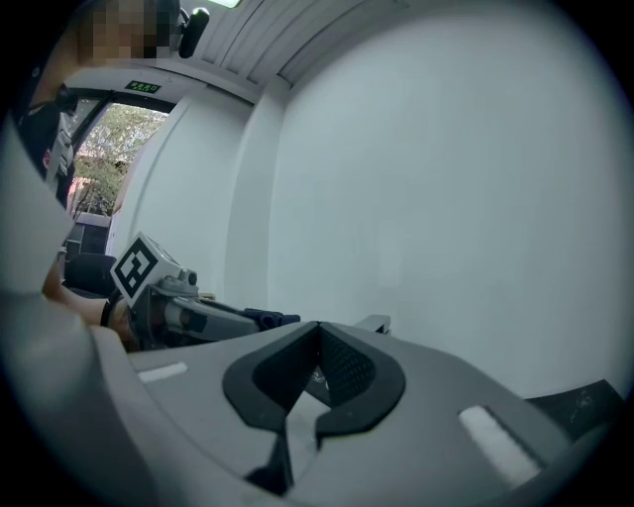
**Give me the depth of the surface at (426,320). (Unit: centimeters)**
Seen from the camera, the surface at (426,320) lies at a depth of 23.5 centimeters.

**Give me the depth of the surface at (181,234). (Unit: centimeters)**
Seen from the camera, the surface at (181,234) lies at a depth of 65.0 centimeters.

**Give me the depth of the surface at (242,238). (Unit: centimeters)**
Seen from the camera, the surface at (242,238) lies at a depth of 61.3 centimeters.

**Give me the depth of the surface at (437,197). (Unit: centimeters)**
Seen from the camera, the surface at (437,197) lies at a depth of 24.6 centimeters.

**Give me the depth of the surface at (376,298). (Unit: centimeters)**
Seen from the camera, the surface at (376,298) lies at a depth of 31.7 centimeters.

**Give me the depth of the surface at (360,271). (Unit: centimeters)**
Seen from the camera, the surface at (360,271) lies at a depth of 35.7 centimeters.

